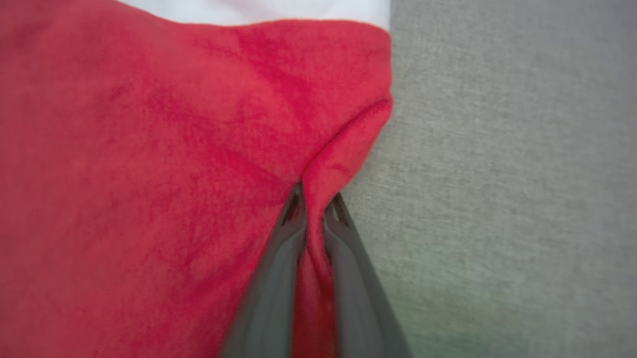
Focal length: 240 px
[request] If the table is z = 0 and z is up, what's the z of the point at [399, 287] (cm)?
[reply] 0.0
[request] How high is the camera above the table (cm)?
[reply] 9.9
